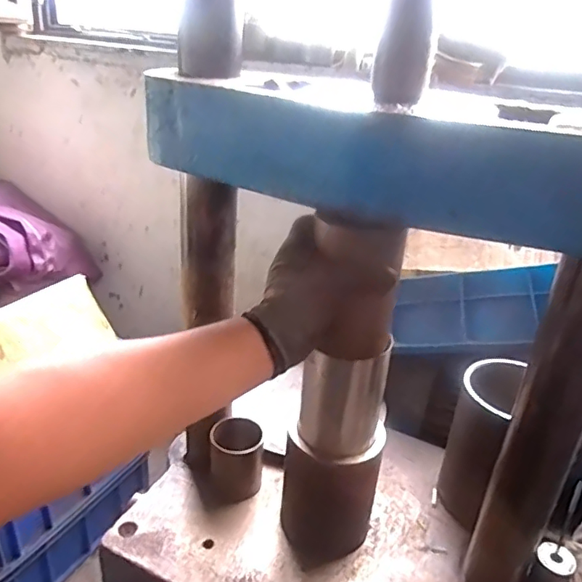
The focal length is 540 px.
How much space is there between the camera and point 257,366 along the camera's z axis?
461 millimetres

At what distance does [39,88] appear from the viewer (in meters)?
1.388

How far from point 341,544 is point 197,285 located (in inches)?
13.74

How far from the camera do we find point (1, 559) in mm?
908

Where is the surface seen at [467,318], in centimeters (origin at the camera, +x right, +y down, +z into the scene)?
(27.2, 4.3, 82.9)

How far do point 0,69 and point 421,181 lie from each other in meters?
1.472

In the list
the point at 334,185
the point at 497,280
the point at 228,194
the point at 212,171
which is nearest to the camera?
the point at 334,185

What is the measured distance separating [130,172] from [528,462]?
3.826 feet

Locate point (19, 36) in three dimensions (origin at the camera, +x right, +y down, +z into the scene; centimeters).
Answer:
(-67.7, -63.4, 134.3)

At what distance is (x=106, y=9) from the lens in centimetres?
177.0

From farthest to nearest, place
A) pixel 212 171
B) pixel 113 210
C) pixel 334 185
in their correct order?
pixel 113 210, pixel 212 171, pixel 334 185

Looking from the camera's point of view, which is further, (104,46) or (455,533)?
(104,46)

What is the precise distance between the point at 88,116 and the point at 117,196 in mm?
208

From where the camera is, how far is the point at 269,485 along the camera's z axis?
733 millimetres

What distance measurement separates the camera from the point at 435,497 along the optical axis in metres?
0.737

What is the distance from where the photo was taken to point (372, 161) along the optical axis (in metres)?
0.423

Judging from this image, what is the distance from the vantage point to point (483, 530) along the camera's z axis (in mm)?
593

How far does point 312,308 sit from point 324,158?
0.406ft

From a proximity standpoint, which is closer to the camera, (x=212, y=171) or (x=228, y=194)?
(x=212, y=171)

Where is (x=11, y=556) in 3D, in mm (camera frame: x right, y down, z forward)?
(-478, 453, 921)

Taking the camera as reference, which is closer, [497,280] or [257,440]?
[257,440]

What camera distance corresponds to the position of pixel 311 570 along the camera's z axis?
2.054 ft

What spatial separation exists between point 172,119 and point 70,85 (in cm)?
99.1
